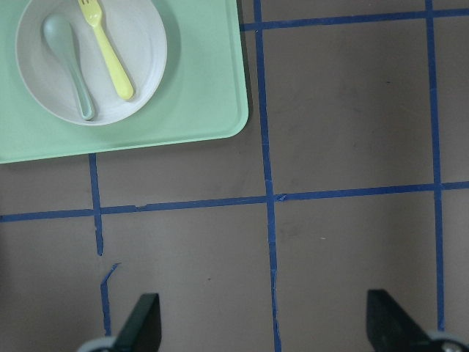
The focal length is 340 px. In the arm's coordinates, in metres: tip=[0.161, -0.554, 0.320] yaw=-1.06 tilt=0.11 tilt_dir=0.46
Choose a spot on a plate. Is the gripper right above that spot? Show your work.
Plate: pixel (133, 23)
Going straight down, the gripper lands at: (245, 219)
Offset right in the picture ≈ -0.149 m
Offset up in the picture ≈ 0.272 m
Picture right, in the arm's axes = (cos(yaw), sin(yaw)) = (cos(-1.06), sin(-1.06)) = (0.489, -0.872)
Picture up, in the arm's axes = (-sin(yaw), cos(yaw)) = (0.872, 0.489)
Move = offset right × picture right + offset up × picture up = -0.149 × (0.489, -0.872) + 0.272 × (0.872, 0.489) = (0.164, 0.263) m
New position = tip + move = (0.161, -0.554) + (0.164, 0.263) = (0.325, -0.291) m
Distance to move = √(0.164² + 0.263²) = 0.310 m
Lined up (within 0.02 m)? 0.310 ≥ 0.02, so no
